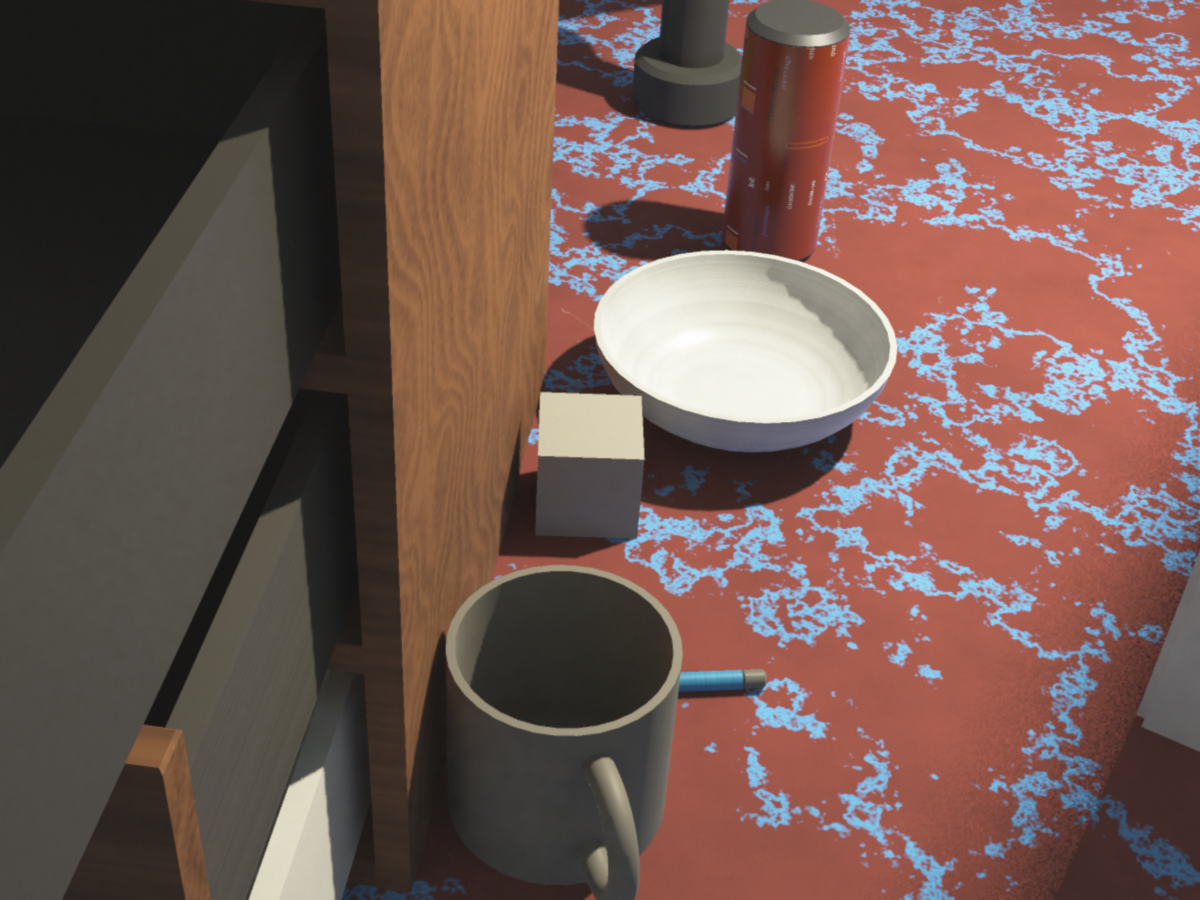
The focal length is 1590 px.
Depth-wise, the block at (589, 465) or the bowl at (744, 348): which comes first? The block
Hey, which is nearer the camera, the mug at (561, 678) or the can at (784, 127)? The mug
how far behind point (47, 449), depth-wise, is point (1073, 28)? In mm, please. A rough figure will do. Approximately 892 millimetres
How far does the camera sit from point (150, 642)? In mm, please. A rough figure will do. Approximately 304 millimetres
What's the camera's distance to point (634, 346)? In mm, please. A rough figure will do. Approximately 775 millimetres
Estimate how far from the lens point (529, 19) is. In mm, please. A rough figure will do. Approximately 578 millimetres
